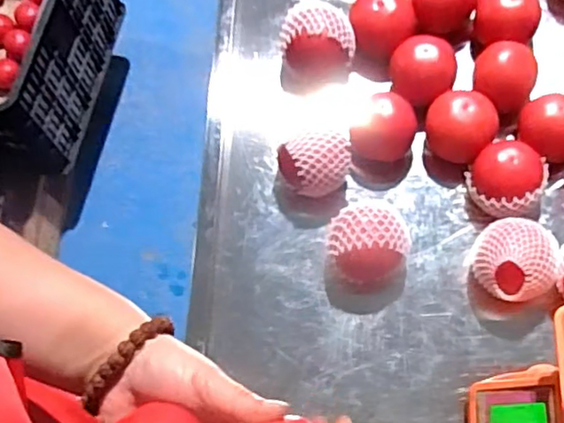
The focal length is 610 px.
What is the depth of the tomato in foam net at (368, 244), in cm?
55.9
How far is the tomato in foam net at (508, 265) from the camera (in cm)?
55.0
